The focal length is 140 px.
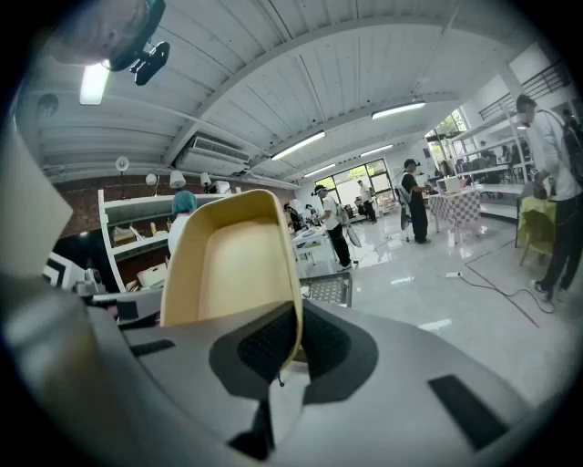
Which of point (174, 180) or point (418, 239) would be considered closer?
point (174, 180)

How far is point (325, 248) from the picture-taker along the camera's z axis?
2.154 meters

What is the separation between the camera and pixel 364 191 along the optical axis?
442.9cm

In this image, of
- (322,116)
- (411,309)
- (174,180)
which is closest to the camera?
(411,309)

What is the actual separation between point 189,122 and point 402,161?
6.000m

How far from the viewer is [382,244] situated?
8.692 ft

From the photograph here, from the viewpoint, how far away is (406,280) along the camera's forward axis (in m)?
1.388

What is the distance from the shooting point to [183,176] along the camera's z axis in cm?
185.5

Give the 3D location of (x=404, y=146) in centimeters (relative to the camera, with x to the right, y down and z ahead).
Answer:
(394.5, -310.9, 376.7)

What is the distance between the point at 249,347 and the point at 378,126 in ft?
15.100

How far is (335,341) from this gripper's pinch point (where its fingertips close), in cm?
5.4

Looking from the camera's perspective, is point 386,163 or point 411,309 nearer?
point 411,309

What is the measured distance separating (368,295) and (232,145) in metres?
3.310

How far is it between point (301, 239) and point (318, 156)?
130.83 inches

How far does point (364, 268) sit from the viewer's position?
2070 mm

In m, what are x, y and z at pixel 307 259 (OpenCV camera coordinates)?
(0.272, 0.725, 3.401)

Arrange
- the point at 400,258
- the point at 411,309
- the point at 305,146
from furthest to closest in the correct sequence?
the point at 305,146
the point at 400,258
the point at 411,309

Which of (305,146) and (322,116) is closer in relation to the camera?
(322,116)

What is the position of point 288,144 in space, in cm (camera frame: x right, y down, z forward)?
(-18.8, -192.5, 274.5)

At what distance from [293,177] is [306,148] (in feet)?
4.932

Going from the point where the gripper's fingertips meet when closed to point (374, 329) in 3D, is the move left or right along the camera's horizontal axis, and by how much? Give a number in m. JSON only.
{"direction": "right", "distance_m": 0.049}

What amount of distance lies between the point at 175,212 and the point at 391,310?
217.2 cm

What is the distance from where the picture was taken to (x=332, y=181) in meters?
4.773

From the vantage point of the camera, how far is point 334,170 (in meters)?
4.670

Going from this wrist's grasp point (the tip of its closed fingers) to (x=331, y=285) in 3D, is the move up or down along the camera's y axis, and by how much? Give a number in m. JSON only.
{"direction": "down", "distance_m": 0.320}

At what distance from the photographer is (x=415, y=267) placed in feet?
4.966

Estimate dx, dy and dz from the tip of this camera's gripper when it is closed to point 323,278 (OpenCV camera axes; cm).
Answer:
(21.1, 30.7, 87.9)
